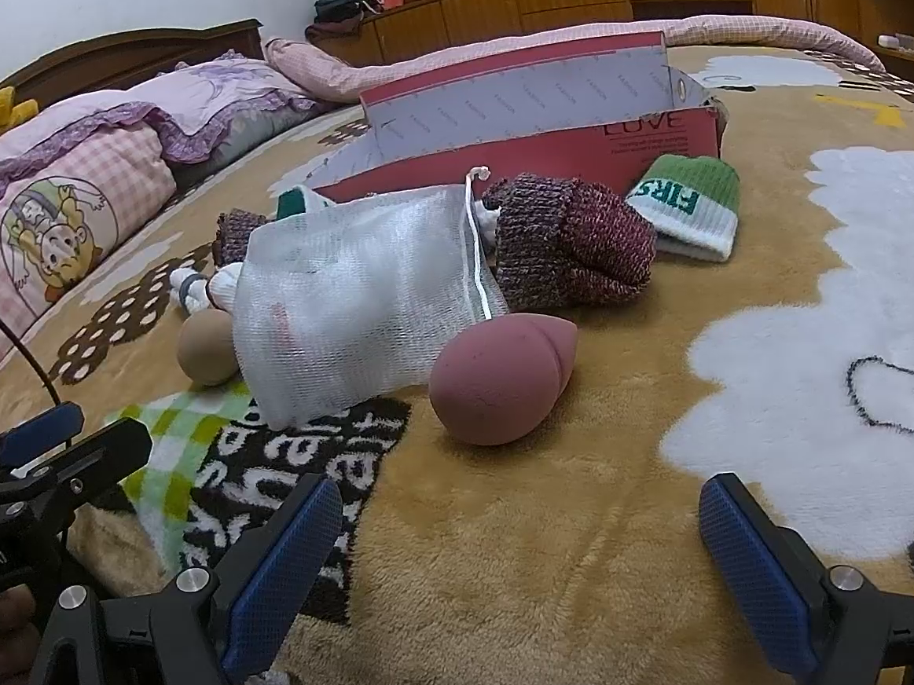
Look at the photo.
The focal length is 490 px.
true width of the pink sponge at (499, 379):
0.043 meters
the tan sponge at (207, 346) camera range:
0.201 meters
distant one of the green-white sock at (695, 205), the open red box at (562, 130):
The open red box
the pink sponge at (499, 379) range from camera:
0.141 meters
